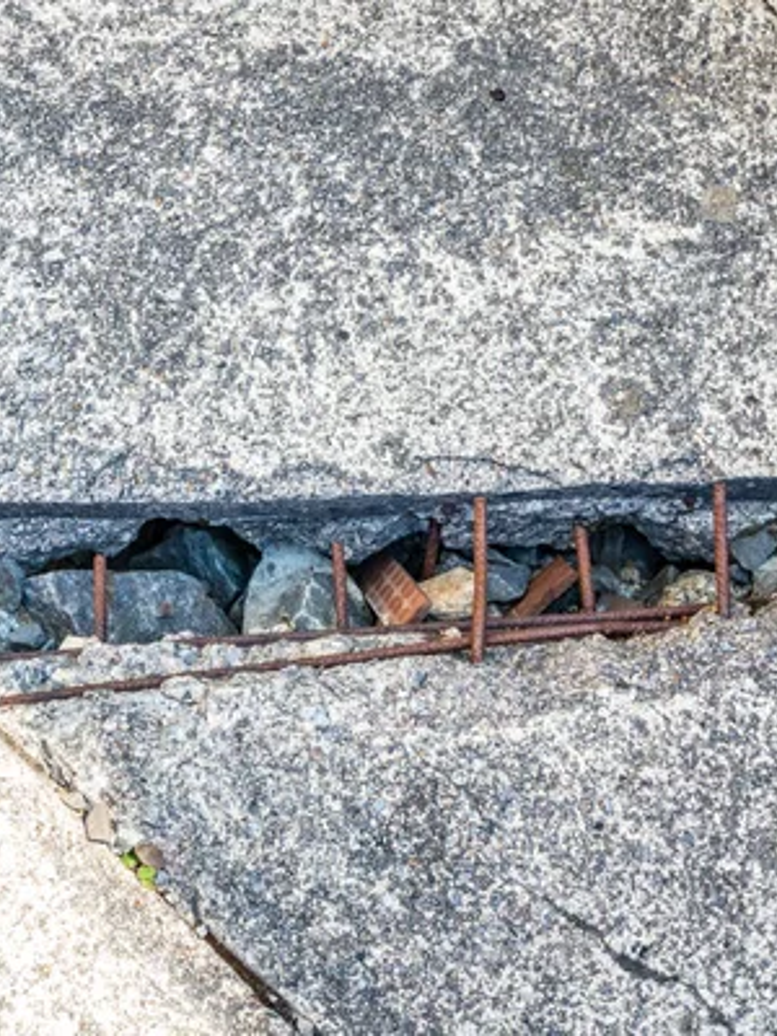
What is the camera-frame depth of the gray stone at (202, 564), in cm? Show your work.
Edges: (134, 554), (238, 600)
Real size across the line of sight ≈ 18.2 cm
Apparent size = √((238 - 134)² + (600 - 554)²) = 114 px
Focal length ≈ 1320 px
Distance from the camera = focal length · real size / apparent size = 1320 · 18.2 / 114 = 210.7 cm
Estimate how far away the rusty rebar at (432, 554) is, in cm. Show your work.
Edges: (434, 520), (428, 579)
Real size across the line of sight ≈ 9.2 cm
Apparent size = √((434 - 428)² + (579 - 520)²) = 59 px
Distance from the camera = focal length · real size / apparent size = 1320 · 9.2 / 59 = 205.8 cm
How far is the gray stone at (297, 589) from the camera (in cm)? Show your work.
Edges: (241, 614), (370, 614)
Real size across the line of sight ≈ 20.0 cm
Apparent size = 370 - 241 = 129 px
Distance from the camera = focal length · real size / apparent size = 1320 · 20.0 / 129 = 204.7 cm
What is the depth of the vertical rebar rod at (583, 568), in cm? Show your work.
Edges: (579, 524), (589, 613)
Real size across the line of sight ≈ 13.6 cm
Apparent size = √((589 - 579)² + (613 - 524)²) = 90 px
Distance from the camera = focal length · real size / apparent size = 1320 · 13.6 / 90 = 199.5 cm
